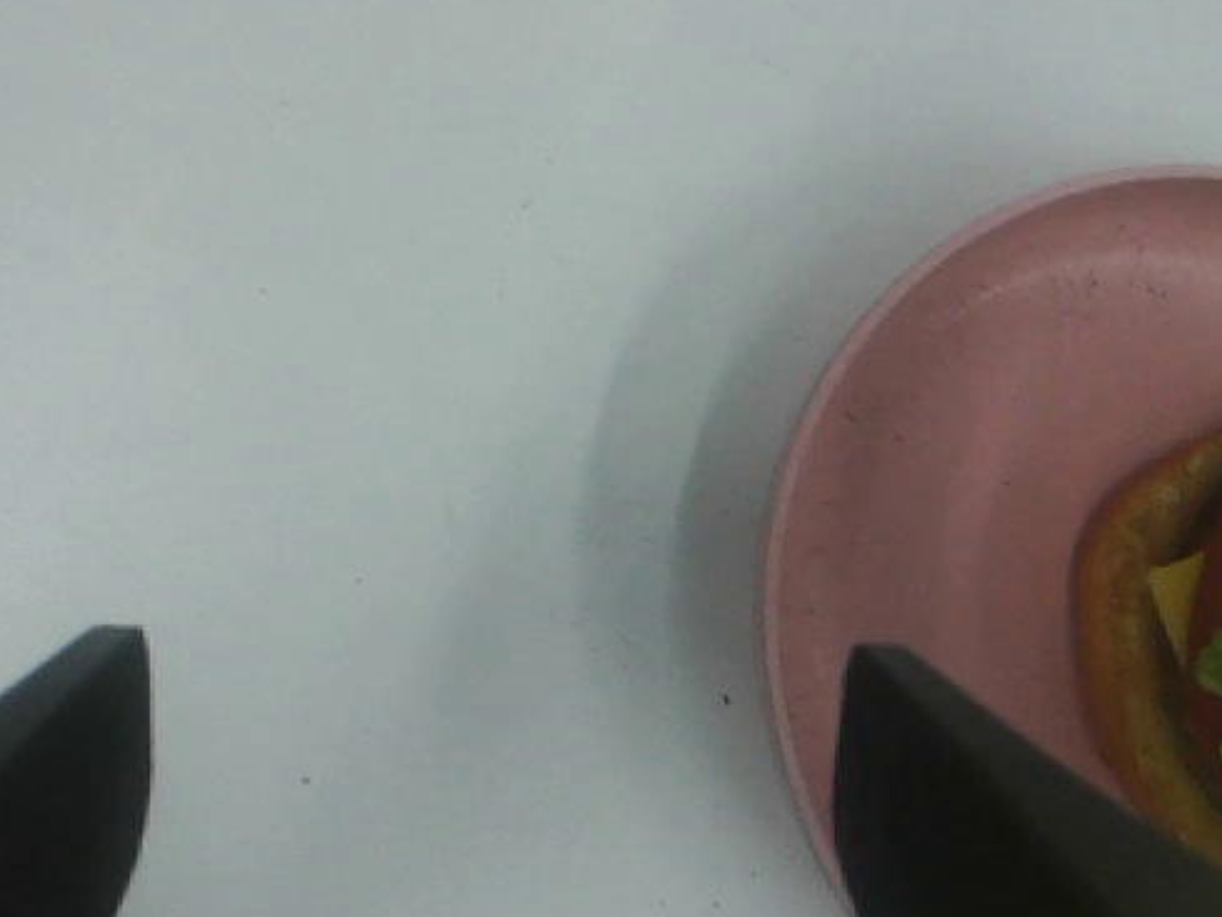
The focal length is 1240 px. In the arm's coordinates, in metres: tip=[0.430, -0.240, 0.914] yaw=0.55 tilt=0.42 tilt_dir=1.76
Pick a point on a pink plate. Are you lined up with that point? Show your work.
Pink plate: pixel (938, 473)
Going straight down, the gripper lands at: (400, 590)
Gap right in the picture: about 0.116 m
Gap up in the picture: about 0.026 m
Picture right, in the arm's axes = (cos(yaw), sin(yaw)) = (cos(0.55), sin(0.55)) = (0.853, 0.523)
Picture up, in the arm's axes = (-sin(yaw), cos(yaw)) = (-0.523, 0.853)
Move = gap right * picture right + gap up * picture up = 0.116 * (0.853, 0.523) + 0.026 * (-0.523, 0.853) = (0.085, 0.083) m
Goal = tip + move = (0.430, -0.240) + (0.085, 0.083) = (0.515, -0.157) m
Length of the move = sqrt(0.085^2 + 0.083^2) = 0.119 m
Lined up (within 0.02 m)? 0.119 >= 0.02, so no
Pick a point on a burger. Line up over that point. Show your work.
Burger: pixel (1210, 645)
Going straight down, the gripper lands at: (400, 590)
Gap right in the picture: about 0.135 m
Gap up in the picture: about -0.002 m
Picture right, in the arm's axes = (cos(yaw), sin(yaw)) = (cos(0.55), sin(0.55)) = (0.853, 0.523)
Picture up, in the arm's axes = (-sin(yaw), cos(yaw)) = (-0.523, 0.853)
Move = gap right * picture right + gap up * picture up = 0.135 * (0.853, 0.523) + (-0.002) * (-0.523, 0.853) = (0.116, 0.069) m
Goal = tip + move = (0.430, -0.240) + (0.116, 0.069) = (0.546, -0.171) m
Length of the move = sqrt(0.116^2 + 0.069^2) = 0.135 m
Lined up already (within 0.02 m)? 0.135 >= 0.02, so no
